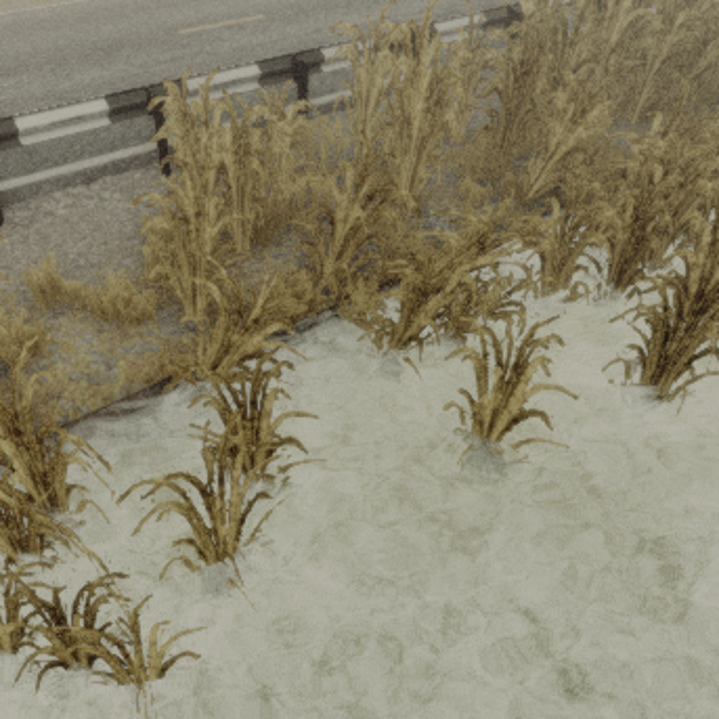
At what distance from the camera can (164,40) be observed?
37.0 feet

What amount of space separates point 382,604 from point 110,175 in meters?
5.94

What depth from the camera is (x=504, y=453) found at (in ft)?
17.4

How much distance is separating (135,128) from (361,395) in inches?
194

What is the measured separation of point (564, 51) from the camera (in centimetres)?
871

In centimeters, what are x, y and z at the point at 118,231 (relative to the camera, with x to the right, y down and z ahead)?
(-257, -132, 700)

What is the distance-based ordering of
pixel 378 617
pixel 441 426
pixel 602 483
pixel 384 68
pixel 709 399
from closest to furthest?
pixel 378 617 → pixel 602 483 → pixel 441 426 → pixel 709 399 → pixel 384 68

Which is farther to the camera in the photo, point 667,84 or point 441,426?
point 667,84

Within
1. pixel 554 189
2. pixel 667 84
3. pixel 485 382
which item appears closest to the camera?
pixel 485 382

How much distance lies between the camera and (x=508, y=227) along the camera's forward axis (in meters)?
7.96

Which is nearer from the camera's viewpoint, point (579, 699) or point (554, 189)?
point (579, 699)

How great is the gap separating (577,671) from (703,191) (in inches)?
169

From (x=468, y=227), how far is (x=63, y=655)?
18.2ft

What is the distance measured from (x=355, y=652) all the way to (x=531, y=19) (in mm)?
8212

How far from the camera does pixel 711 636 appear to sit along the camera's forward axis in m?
4.76

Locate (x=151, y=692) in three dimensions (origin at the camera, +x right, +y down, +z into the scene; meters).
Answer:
(-1.11, 1.79, 3.32)

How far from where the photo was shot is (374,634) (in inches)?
177

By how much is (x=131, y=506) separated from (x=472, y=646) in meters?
2.76

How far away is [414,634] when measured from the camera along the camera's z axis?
454 cm

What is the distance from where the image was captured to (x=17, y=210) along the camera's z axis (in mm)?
7172

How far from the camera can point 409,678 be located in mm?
4289

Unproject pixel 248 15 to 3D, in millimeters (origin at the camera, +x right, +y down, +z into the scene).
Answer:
(-2085, -6101, 12619)

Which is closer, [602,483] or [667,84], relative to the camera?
[602,483]
